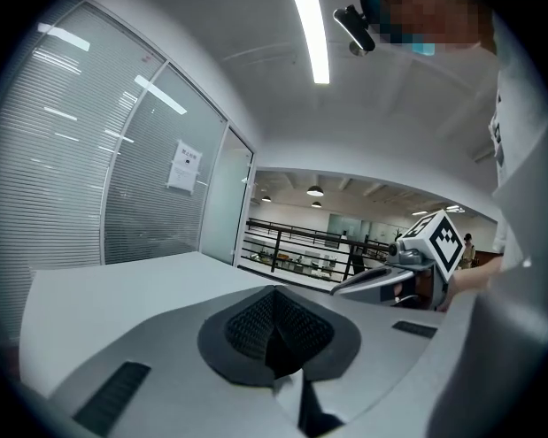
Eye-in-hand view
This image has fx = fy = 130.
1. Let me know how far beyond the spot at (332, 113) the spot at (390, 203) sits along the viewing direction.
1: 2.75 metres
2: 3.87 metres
1
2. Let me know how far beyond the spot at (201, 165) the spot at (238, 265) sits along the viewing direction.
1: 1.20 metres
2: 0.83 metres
1
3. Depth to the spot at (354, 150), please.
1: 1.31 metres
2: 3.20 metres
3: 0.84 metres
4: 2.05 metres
4
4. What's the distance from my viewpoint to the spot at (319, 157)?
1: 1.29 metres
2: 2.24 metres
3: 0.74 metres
2
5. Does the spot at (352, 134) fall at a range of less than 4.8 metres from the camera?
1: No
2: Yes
2
